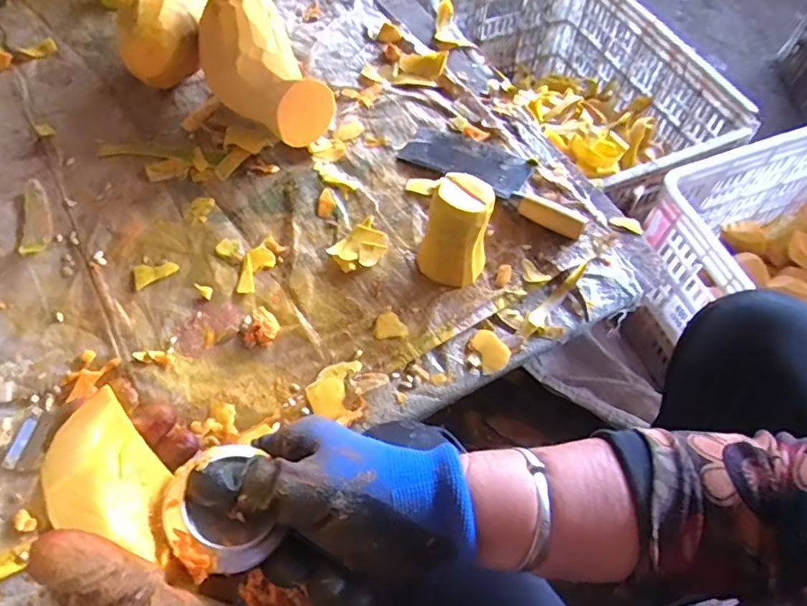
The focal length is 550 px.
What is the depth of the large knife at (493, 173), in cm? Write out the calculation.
Edges: (413, 137), (588, 220)
Real span across the view ≈ 25.7 cm
Apparent span = √((588 - 413)² + (220 - 137)²) = 194 px
Distance = focal length × real span / apparent span = 550 × 25.7 / 194 = 72.9 cm
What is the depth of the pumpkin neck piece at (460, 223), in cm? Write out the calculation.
Edges: (472, 176), (445, 285)
Real span across the view ≈ 12.7 cm
Apparent span = √((472 - 445)² + (285 - 176)²) = 112 px
Distance = focal length × real span / apparent span = 550 × 12.7 / 112 = 62.4 cm
